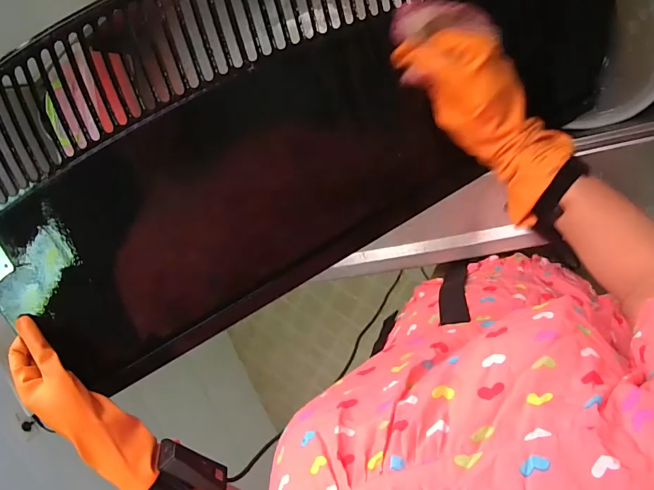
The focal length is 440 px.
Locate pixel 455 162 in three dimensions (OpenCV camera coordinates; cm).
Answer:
(14.7, -9.4, 47.6)

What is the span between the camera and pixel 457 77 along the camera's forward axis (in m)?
0.352

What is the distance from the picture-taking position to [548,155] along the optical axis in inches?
14.17

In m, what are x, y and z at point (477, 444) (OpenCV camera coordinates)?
(0.074, 0.112, 0.210)

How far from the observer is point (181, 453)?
346 millimetres

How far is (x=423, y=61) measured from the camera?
0.361 metres

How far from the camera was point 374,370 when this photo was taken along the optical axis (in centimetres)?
34.1

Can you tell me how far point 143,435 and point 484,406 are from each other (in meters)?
0.298

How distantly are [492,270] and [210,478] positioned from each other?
397 millimetres

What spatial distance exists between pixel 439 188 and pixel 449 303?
0.131 m

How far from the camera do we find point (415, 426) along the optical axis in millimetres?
238

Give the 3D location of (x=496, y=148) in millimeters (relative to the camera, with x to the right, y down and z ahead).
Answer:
(161, -92, 384)

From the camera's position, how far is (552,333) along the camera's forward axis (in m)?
0.252

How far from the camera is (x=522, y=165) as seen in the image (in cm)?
36.9

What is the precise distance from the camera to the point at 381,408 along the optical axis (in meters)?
0.279
